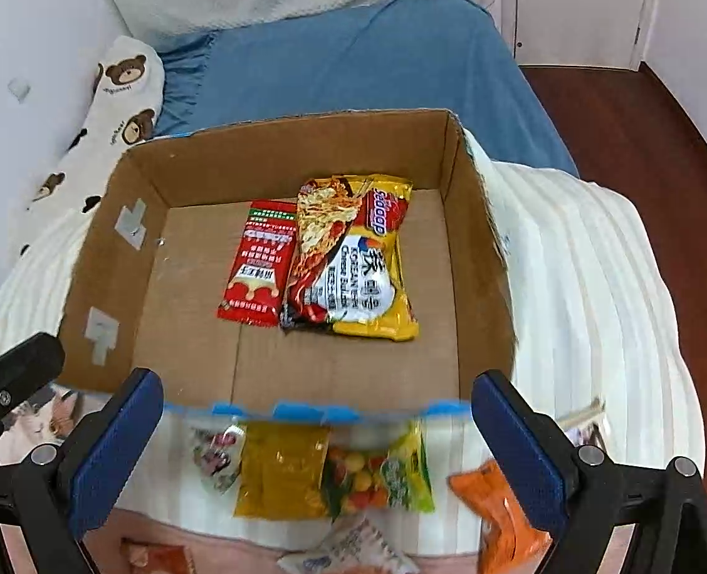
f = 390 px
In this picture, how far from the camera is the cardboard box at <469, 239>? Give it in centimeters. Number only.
33.0

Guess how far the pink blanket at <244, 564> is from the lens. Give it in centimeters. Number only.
28.4

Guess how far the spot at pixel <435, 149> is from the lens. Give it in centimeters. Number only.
36.9

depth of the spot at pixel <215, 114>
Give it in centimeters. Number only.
103.8

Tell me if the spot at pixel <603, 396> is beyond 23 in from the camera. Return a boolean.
false

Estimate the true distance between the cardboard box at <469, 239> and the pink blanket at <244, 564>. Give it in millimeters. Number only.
368

